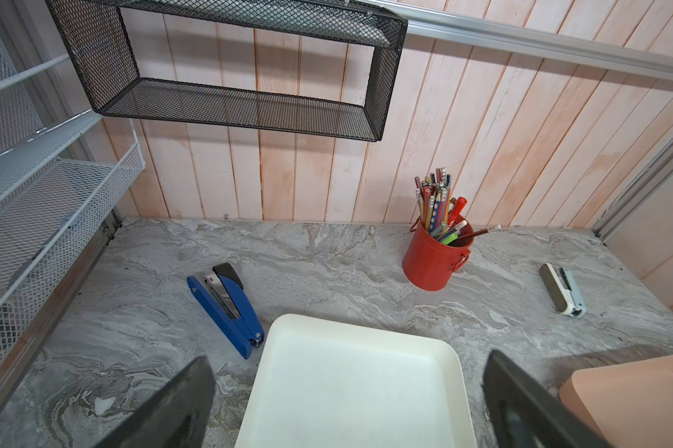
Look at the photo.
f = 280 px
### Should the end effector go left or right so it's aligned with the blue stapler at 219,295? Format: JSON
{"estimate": "left"}

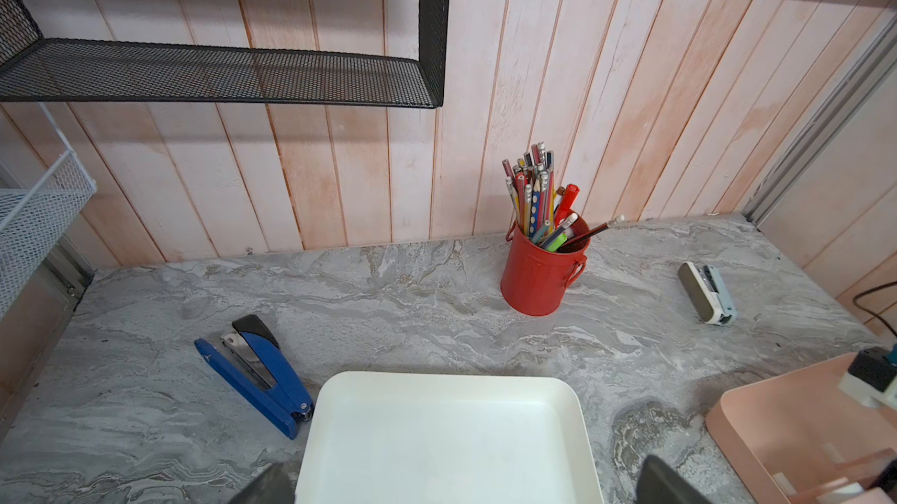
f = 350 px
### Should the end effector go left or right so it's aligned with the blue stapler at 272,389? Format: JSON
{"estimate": "left"}

